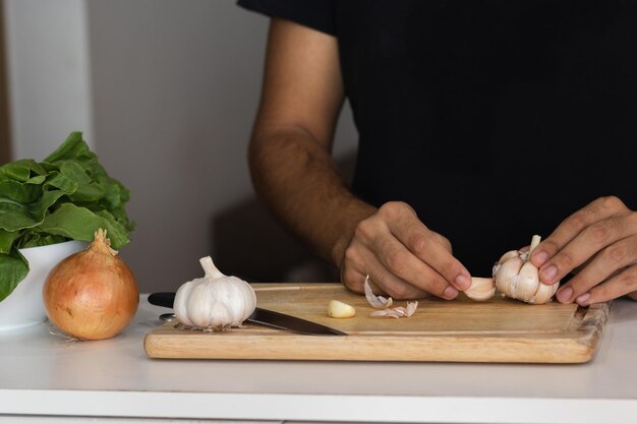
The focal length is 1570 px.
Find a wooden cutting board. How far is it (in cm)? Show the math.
Position in the image: (396, 337)
Endpoints: (148, 337), (603, 324)
Apparent span = sqrt((603 - 148)^2 + (337 - 324)^2) = 455 px
True span ≈ 34.5 cm
Depth = focal length * true span / apparent span = 1570 * 34.5 / 455 = 119.0 cm
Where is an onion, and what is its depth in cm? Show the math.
Position in the image: (92, 292)
Endpoints: (74, 337), (105, 230)
Apparent span = sqrt((105 - 74)^2 + (337 - 230)^2) = 111 px
True span ≈ 8.7 cm
Depth = focal length * true span / apparent span = 1570 * 8.7 / 111 = 123.1 cm
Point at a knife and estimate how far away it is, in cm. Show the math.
Position in the image: (263, 318)
Endpoints: (149, 296), (346, 335)
Apparent span = sqrt((346 - 149)^2 + (335 - 296)^2) = 201 px
True span ≈ 15.7 cm
Depth = focal length * true span / apparent span = 1570 * 15.7 / 201 = 122.6 cm
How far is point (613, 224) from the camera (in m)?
1.330
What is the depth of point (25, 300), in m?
1.307
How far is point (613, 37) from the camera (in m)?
1.633
